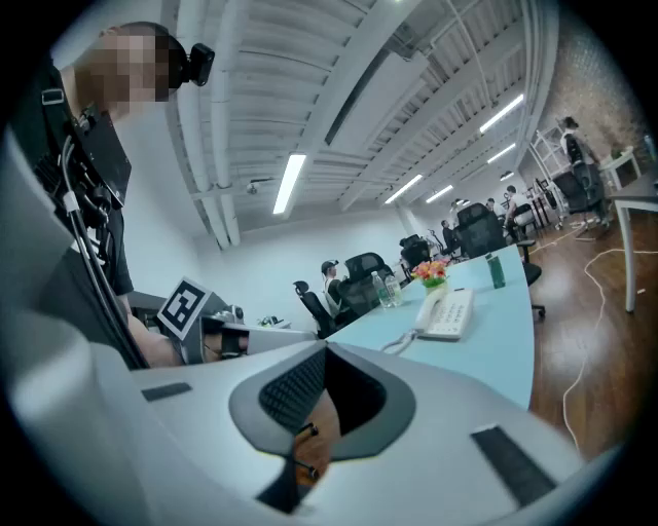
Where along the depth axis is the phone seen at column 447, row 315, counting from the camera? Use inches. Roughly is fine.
Roughly 15 inches from the viewpoint.
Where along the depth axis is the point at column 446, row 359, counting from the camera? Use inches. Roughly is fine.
Roughly 11 inches from the viewpoint.
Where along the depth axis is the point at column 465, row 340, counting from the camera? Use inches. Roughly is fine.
Roughly 12 inches from the viewpoint.
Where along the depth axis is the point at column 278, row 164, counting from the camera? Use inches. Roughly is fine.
Roughly 87 inches from the viewpoint.
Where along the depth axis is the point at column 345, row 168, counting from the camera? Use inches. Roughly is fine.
Roughly 115 inches from the viewpoint.
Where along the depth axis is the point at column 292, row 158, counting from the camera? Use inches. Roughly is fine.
Roughly 59 inches from the viewpoint.
